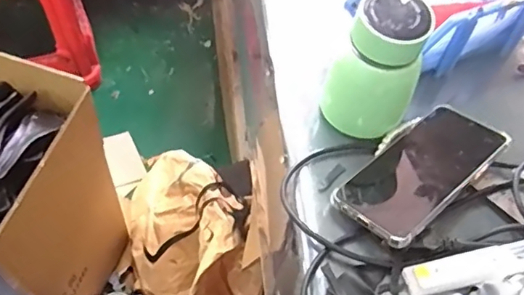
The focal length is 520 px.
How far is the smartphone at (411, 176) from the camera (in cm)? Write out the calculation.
Edges: (362, 225), (472, 118)
Physical size across the line of sight: about 13.6 cm
Apparent size = sqrt((472 - 362)^2 + (225 - 118)^2) = 153 px
Depth = focal length * physical size / apparent size = 520 * 13.6 / 153 = 46.2 cm
